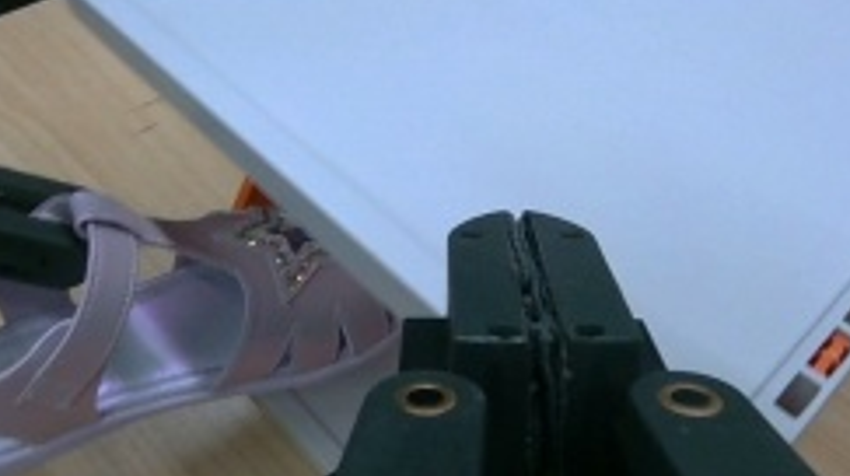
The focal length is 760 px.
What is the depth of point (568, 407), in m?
0.076
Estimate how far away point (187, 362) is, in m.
0.251
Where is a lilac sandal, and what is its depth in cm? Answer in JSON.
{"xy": [257, 320], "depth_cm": 25.2}
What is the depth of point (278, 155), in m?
0.173
